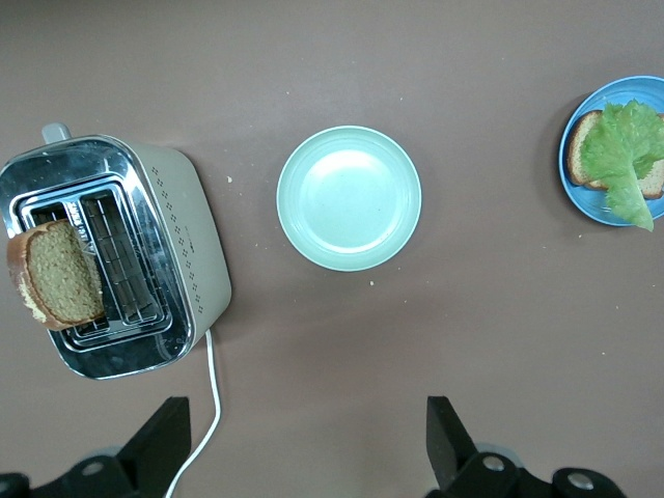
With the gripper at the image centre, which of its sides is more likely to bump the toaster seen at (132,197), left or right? left
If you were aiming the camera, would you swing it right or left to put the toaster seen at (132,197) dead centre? left
